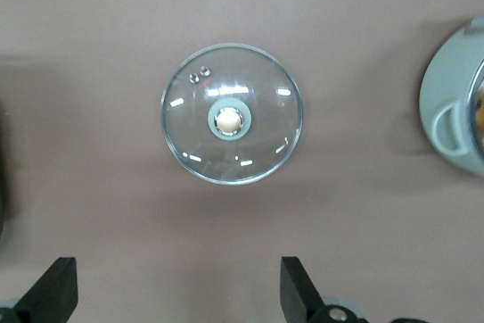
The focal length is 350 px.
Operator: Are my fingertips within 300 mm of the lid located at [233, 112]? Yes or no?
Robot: no
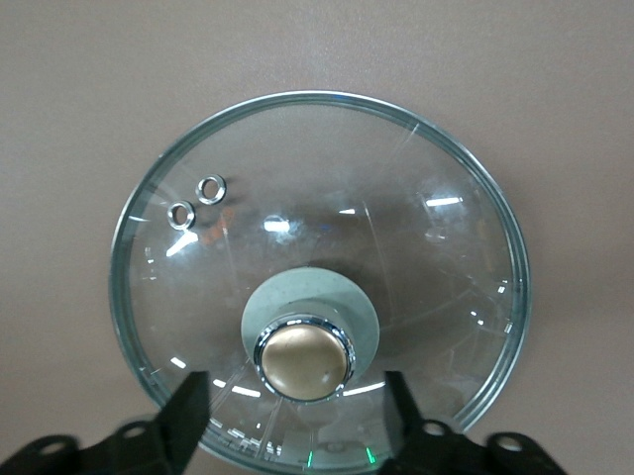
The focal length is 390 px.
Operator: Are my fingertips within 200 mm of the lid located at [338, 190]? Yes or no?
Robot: yes
